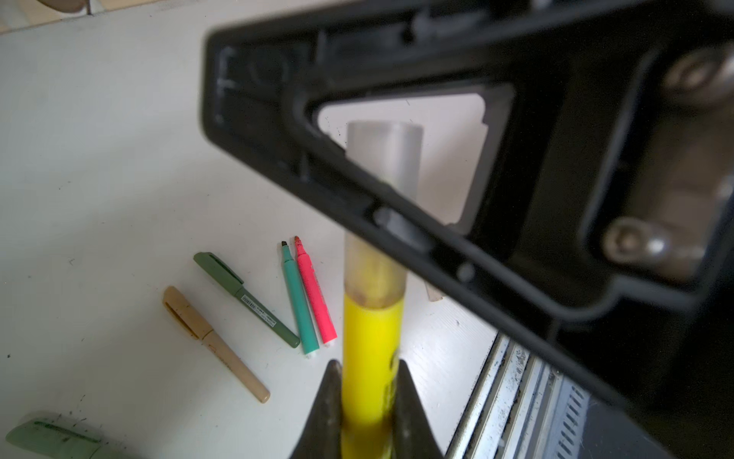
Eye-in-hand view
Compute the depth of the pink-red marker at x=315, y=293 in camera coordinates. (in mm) 276
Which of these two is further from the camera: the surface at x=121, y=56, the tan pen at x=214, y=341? surface at x=121, y=56
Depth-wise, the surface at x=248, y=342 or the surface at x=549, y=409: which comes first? surface at x=248, y=342
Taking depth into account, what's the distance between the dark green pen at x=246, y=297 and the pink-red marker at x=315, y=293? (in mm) 69
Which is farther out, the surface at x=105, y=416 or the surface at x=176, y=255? surface at x=176, y=255
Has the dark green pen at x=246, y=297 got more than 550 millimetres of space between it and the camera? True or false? false
